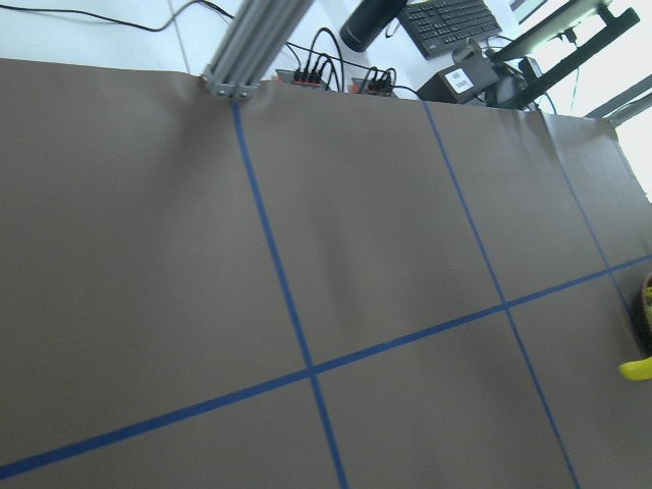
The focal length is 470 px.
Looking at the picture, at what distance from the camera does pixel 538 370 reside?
759 millimetres

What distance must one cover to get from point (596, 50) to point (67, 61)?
109.5 centimetres

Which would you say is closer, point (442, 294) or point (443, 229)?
point (442, 294)

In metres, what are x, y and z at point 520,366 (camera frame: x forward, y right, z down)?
(0.739, 0.303, 0.187)

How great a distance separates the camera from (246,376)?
49.8 cm

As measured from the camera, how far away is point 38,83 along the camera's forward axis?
0.50 meters

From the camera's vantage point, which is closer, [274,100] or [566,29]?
[274,100]

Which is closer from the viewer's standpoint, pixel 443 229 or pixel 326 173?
pixel 326 173

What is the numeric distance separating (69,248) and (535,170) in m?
0.90

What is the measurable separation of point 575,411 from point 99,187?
773 millimetres

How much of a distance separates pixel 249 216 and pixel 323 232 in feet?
0.35

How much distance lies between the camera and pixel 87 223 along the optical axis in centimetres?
47.0

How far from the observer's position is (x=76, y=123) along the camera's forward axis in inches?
19.79

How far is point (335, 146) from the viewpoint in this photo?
704 mm

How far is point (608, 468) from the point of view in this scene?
2.497 feet

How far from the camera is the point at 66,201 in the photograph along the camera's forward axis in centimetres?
46.7

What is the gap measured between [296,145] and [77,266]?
33.0cm

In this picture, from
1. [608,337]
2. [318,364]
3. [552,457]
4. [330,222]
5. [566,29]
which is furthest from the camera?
[566,29]

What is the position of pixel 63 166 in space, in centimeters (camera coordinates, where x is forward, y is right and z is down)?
(47.8, -26.6, -8.1)

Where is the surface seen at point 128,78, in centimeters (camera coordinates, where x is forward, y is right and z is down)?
(55.5, -23.2, -19.7)

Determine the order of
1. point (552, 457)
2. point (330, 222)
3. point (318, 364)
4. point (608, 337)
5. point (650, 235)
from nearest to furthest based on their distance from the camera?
point (318, 364), point (330, 222), point (552, 457), point (608, 337), point (650, 235)

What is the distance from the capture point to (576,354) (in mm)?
831

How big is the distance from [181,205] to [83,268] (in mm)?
126
